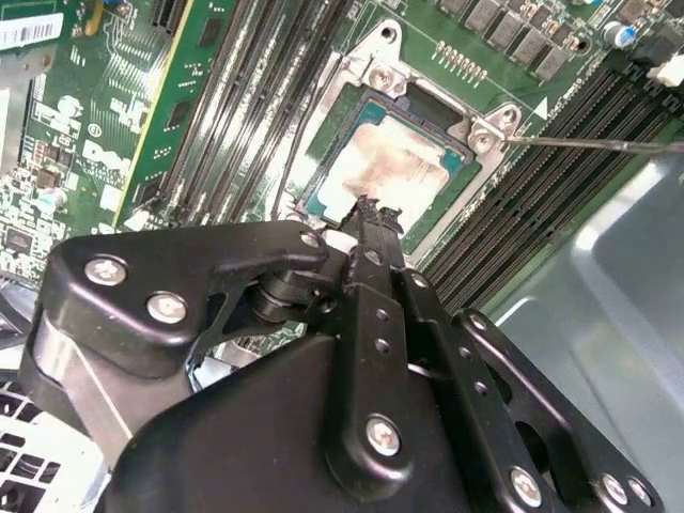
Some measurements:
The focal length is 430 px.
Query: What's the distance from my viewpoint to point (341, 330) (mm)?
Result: 87 millimetres.
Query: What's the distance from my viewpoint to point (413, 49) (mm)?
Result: 149 millimetres.
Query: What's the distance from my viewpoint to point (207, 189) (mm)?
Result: 179 millimetres.
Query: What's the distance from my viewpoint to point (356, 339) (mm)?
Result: 80 millimetres.
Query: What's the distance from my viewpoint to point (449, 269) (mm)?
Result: 202 millimetres.
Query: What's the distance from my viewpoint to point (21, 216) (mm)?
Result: 191 millimetres.
